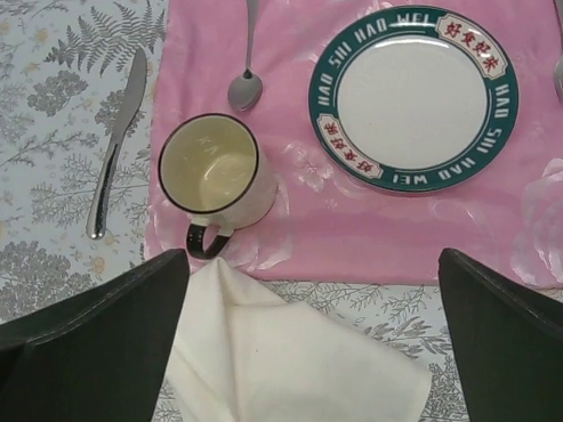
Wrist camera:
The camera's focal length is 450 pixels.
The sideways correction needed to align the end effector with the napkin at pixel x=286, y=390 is 2.3 centimetres to the left.
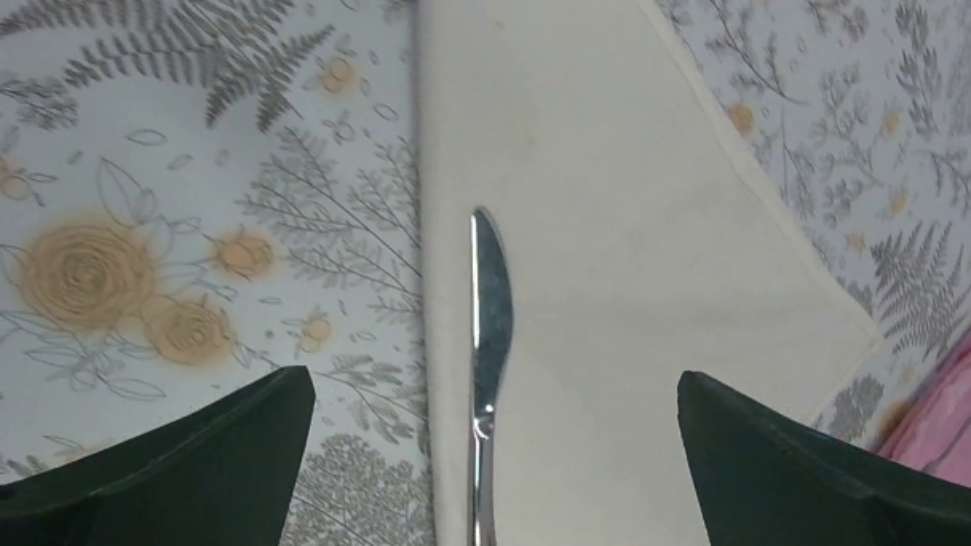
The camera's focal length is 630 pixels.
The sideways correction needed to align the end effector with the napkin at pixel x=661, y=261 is 9.1 centimetres to the right.
